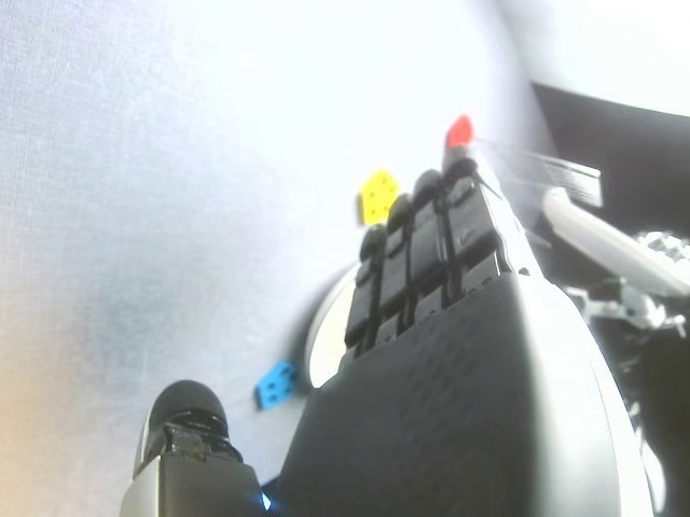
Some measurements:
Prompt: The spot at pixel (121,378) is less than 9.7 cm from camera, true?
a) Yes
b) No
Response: b

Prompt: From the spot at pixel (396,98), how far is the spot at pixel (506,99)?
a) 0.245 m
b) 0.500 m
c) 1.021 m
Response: a

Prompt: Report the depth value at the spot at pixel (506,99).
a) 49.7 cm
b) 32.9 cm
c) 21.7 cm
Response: a

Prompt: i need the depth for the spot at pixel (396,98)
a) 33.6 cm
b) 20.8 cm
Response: a

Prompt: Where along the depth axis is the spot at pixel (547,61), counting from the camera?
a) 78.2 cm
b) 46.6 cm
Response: b

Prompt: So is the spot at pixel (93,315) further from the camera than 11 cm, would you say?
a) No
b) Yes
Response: b

